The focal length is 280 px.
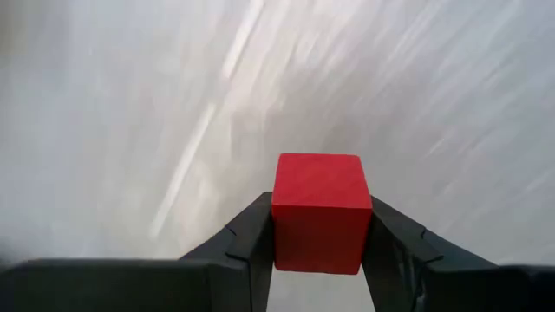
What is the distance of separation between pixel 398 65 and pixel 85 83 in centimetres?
19.4

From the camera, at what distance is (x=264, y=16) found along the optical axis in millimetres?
161

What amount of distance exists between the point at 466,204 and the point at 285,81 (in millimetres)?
140

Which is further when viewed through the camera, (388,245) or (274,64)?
(274,64)

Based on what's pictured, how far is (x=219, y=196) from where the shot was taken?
18.9 cm

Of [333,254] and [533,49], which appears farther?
[533,49]

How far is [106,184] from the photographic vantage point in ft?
0.631

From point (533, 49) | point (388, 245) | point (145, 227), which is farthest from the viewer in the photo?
point (145, 227)

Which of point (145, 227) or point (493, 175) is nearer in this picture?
point (493, 175)

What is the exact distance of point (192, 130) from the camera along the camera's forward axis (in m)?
0.180

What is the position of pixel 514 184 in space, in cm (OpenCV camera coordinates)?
(14.8, 1.6, 17.5)

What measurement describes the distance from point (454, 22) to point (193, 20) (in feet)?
0.490

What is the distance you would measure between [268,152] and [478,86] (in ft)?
0.429

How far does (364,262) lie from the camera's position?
90mm

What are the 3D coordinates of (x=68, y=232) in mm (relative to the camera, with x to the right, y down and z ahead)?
(-154, 54, 203)

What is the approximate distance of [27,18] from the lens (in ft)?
0.557

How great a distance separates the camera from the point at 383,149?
0.175 meters

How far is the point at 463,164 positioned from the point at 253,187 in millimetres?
134

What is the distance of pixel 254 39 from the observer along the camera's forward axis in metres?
0.165

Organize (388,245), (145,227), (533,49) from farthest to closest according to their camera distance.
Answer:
(145,227) → (533,49) → (388,245)

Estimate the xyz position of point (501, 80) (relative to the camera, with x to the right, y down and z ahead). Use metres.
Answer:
(0.129, -0.046, 0.162)

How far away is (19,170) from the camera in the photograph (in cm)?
19.4

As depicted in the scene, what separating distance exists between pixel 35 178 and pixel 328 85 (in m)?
0.209
